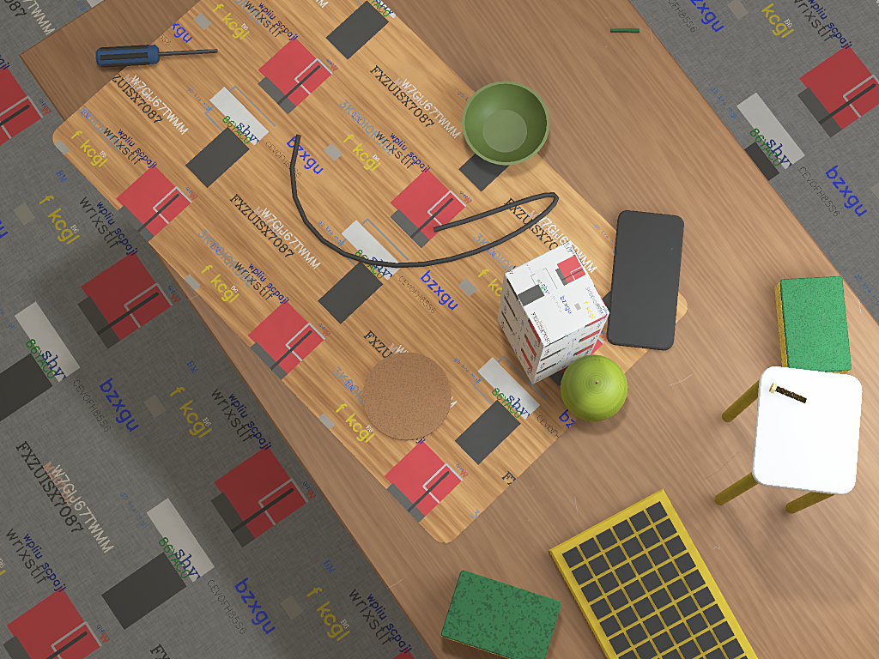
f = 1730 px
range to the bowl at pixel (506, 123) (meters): 1.81
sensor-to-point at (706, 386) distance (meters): 1.76
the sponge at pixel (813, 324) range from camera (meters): 1.74
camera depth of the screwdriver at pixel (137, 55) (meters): 1.81
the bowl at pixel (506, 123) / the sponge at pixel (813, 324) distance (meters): 0.38
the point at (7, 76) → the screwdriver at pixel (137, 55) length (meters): 1.05
